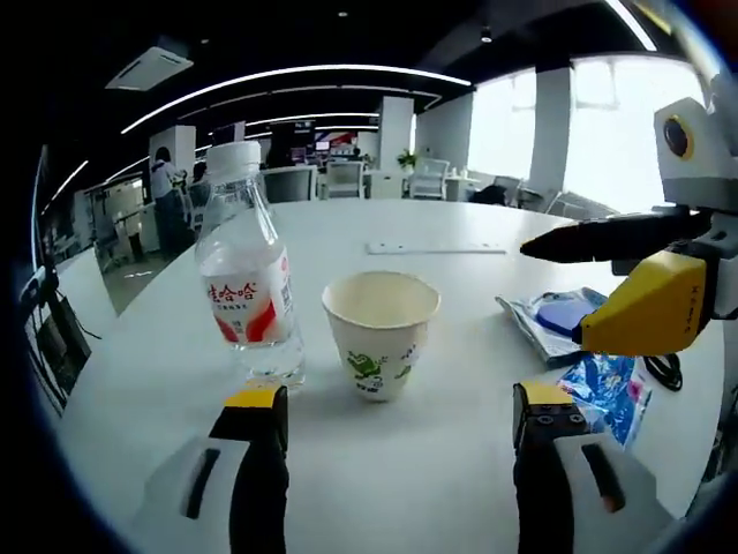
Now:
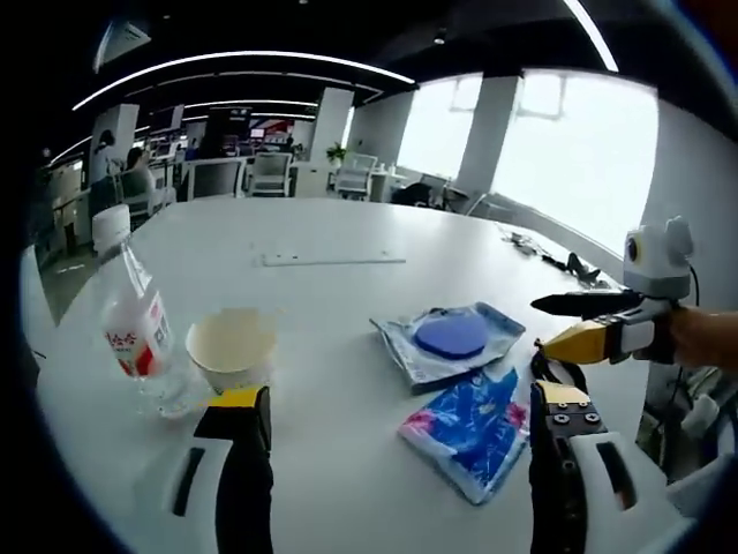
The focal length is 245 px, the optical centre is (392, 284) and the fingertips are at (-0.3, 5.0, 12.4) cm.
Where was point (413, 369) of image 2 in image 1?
[545, 344]
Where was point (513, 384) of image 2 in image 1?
[630, 360]
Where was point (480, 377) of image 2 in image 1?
[600, 354]
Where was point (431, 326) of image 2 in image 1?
[548, 307]
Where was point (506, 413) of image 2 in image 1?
[627, 388]
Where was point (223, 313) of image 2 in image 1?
[362, 275]
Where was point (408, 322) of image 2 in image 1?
[528, 303]
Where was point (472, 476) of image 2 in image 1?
[613, 441]
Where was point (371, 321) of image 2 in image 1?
[499, 300]
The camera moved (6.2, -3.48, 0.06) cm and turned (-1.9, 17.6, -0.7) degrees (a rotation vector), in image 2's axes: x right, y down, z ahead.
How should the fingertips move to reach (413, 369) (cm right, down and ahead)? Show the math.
Match in image 1: (545, 344)
Lens distortion: too large to triangulate
Depth by eye ≈ 24.6 cm
Right of the camera ≈ 2.2 cm
Down from the camera ≈ 8.9 cm
From the fingertips = (right, down, depth) - fingertips = (2.2, 8.9, 24.6) - (-0.3, 5.0, 12.4) = (2.5, 3.9, 12.2) cm
Between the fingers? no
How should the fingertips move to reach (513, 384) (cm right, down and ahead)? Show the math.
Match in image 1: (630, 360)
Lens distortion: too large to triangulate
Depth by eye ≈ 21.5 cm
Right of the camera ≈ 12.4 cm
Down from the camera ≈ 10.3 cm
From the fingertips = (right, down, depth) - fingertips = (12.4, 10.3, 21.5) - (-0.3, 5.0, 12.4) = (12.7, 5.3, 9.1) cm
Between the fingers? no
